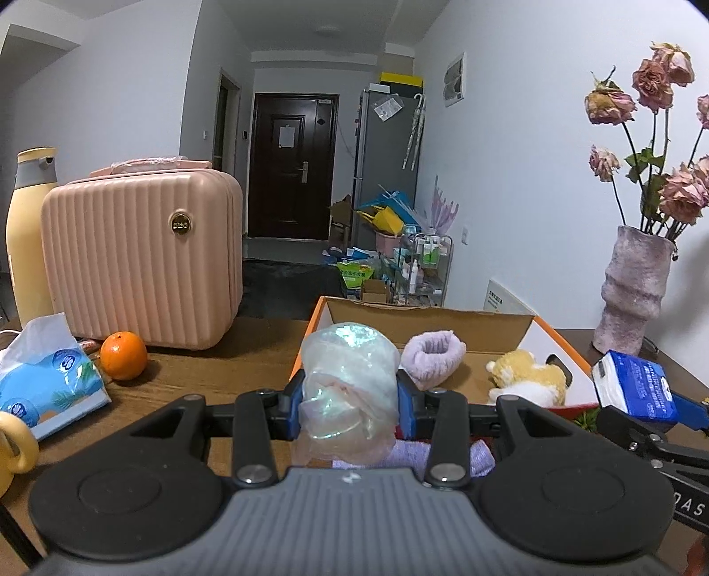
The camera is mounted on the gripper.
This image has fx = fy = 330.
Q1. Guess how far the box seen at <443, 317> is from the lens. Answer in a sentence.
A1. The camera depth at the box seen at <443, 317> is 46.1 cm.

Q2. Compare the spot at pixel <121, 366> with the spot at pixel <415, 142>: which one is closer to the camera? Answer in a sentence.
A2. Weighing the spot at pixel <121, 366> against the spot at pixel <415, 142> for camera distance, the nearer is the spot at pixel <121, 366>.

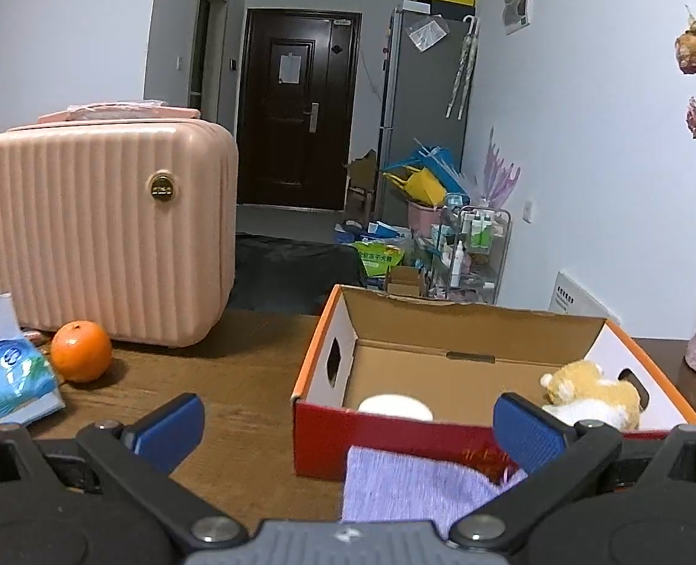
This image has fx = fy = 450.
Q3. Guess how far the spot at pixel <467, 28> is from the lens. Answer in a sentence.
A3. The camera depth at the spot at pixel <467, 28> is 259.0 cm.

Q4. Compare the lilac knitted cloth seen at <413, 487> with the pink ribbed case seen at <107, 232>: which one is closer to the camera? Answer in a sentence.
A4. Weighing the lilac knitted cloth seen at <413, 487> against the pink ribbed case seen at <107, 232> for camera distance, the nearer is the lilac knitted cloth.

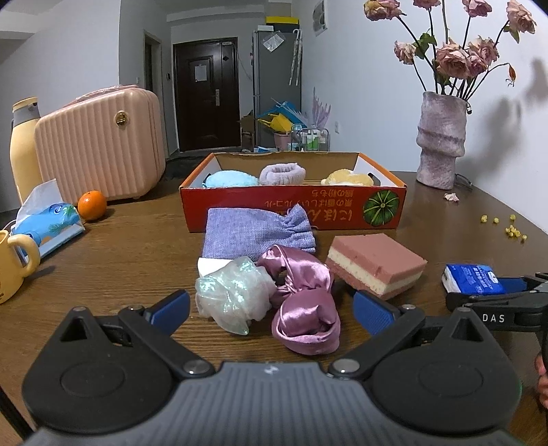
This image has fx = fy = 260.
Q5. Guess how far the pink case seen at <99, 144> is from the lens. Answer in a sentence.
A5. The camera depth at the pink case seen at <99, 144> is 41.1 cm.

Q6. Compare the lavender knit pouch seen at <253, 233> with the spot at pixel <197, 100>: which one is closer to the camera? Answer in a sentence.
A6. Weighing the lavender knit pouch seen at <253, 233> against the spot at pixel <197, 100> for camera distance, the nearer is the lavender knit pouch seen at <253, 233>.

